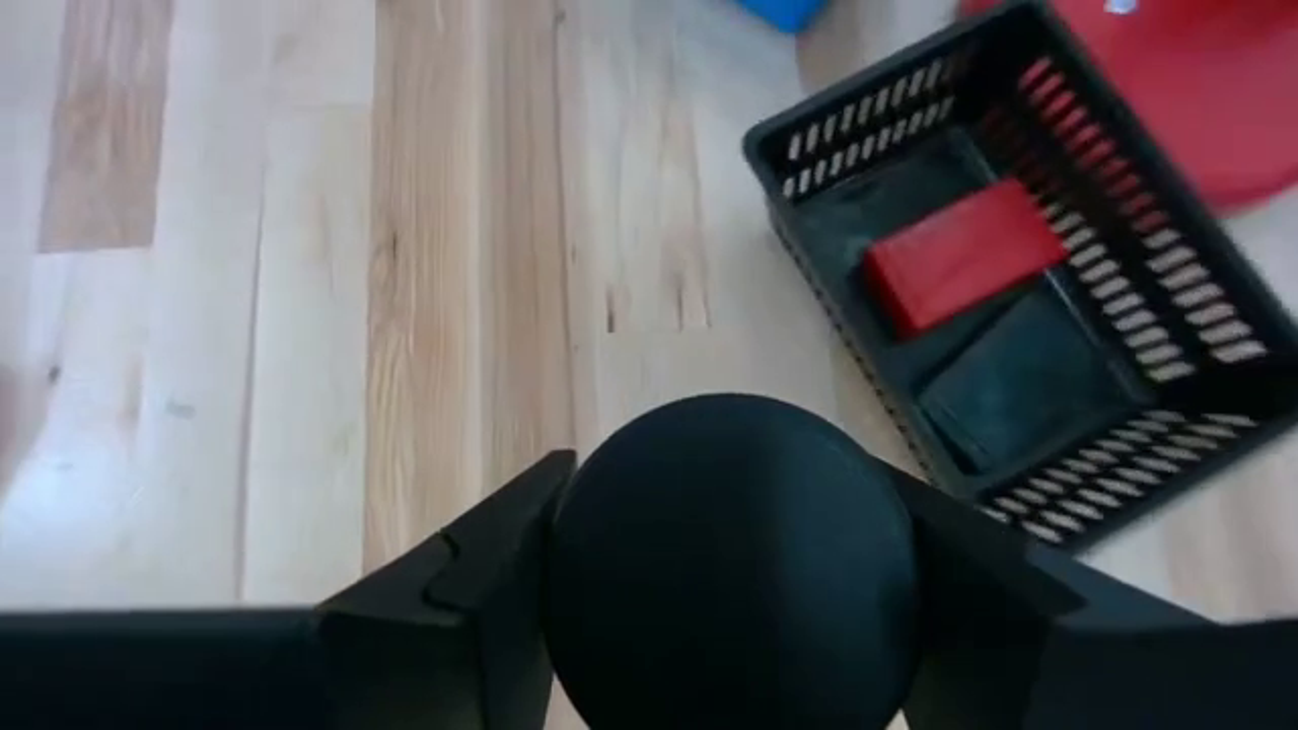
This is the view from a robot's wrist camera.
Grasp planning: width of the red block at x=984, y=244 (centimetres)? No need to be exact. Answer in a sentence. From the image, the width of the red block at x=984, y=244 is estimated at 3 centimetres.
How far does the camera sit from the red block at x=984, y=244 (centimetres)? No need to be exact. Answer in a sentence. From the viewpoint of this photo, the red block at x=984, y=244 is 23 centimetres away.
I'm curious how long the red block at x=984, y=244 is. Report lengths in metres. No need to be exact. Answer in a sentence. A ruler laid along the red block at x=984, y=244 would read about 0.06 metres.
